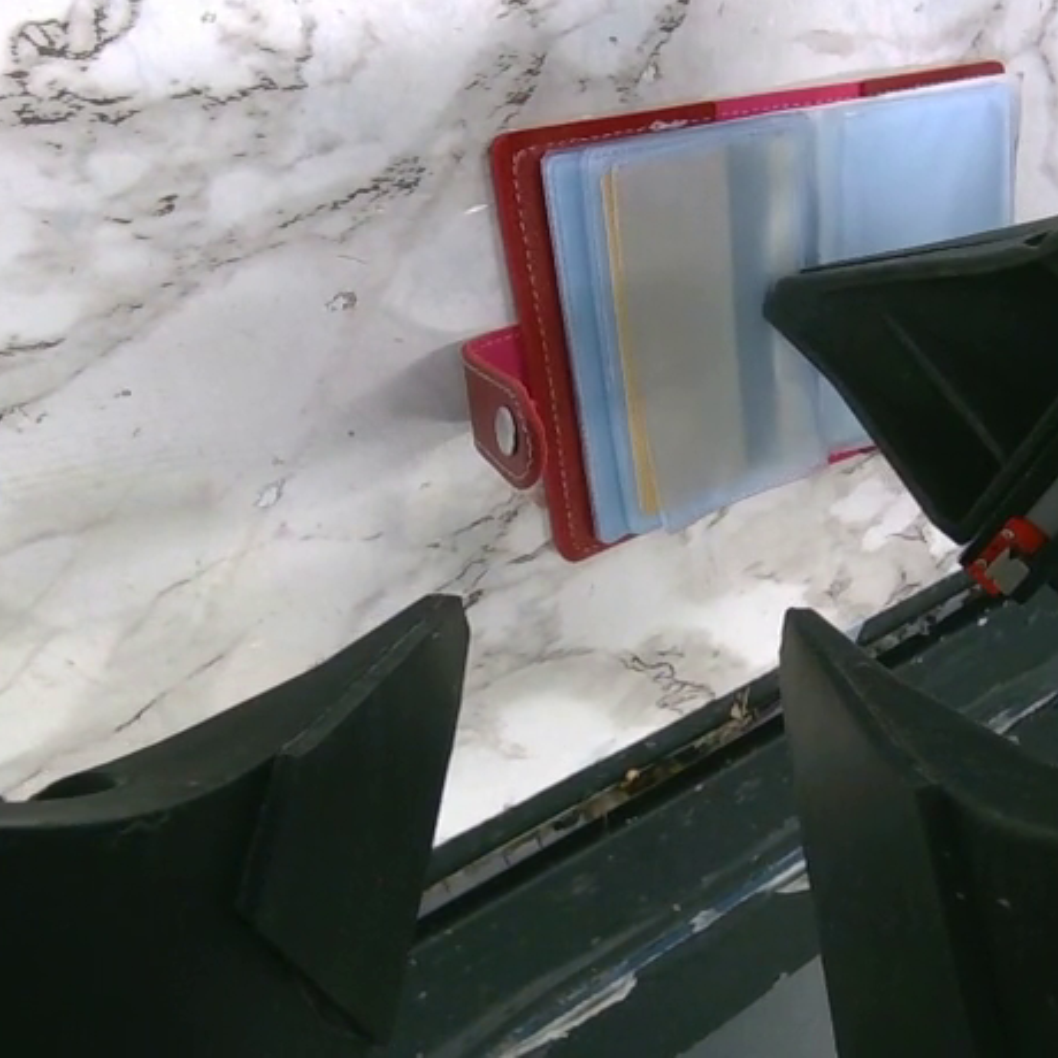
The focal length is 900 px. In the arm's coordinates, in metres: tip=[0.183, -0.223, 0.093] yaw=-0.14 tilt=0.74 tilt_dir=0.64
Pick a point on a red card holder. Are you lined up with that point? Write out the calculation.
Red card holder: pixel (520, 403)
Spot straight below the gripper: (440, 490)
Error right in the image ≈ 0.006 m
Error up in the image ≈ 0.027 m
Image right, in the arm's axes = (cos(yaw), sin(yaw)) = (cos(-0.14), sin(-0.14)) = (0.990, -0.140)
Image up, in the arm's axes = (-sin(yaw), cos(yaw)) = (0.140, 0.990)
Move = error right * image right + error up * image up = 0.006 * (0.990, -0.140) + 0.027 * (0.140, 0.990) = (0.010, 0.026) m
Goal = tip + move = (0.183, -0.223) + (0.010, 0.026) = (0.193, -0.197) m
Length of the move = sqrt(0.010^2 + 0.026^2) = 0.028 m
Lined up (within 0.02 m)? 0.028 >= 0.02, so no
